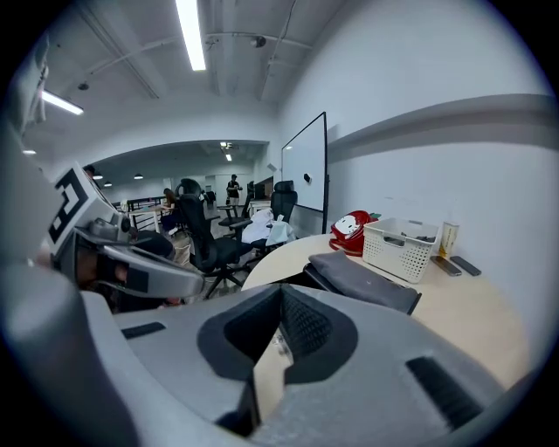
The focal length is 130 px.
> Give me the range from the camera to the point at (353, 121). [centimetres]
Roughly 80.2 centimetres.
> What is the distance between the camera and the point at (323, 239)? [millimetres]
Somewhere near 706 millimetres.
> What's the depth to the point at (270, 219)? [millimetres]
1699 millimetres.
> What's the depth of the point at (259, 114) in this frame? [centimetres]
Depth: 247.9 centimetres.
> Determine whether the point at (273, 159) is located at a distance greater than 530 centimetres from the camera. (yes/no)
No.
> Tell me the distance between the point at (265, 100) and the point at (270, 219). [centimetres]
Around 284.4 centimetres.
